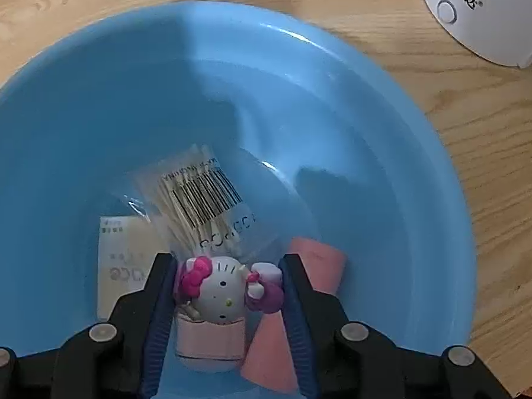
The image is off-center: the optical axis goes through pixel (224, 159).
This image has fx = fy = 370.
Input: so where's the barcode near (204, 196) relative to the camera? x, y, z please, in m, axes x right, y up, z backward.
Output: -0.011, -0.021, -0.218
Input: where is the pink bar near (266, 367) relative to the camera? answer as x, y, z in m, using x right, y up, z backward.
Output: 0.025, -0.115, -0.181
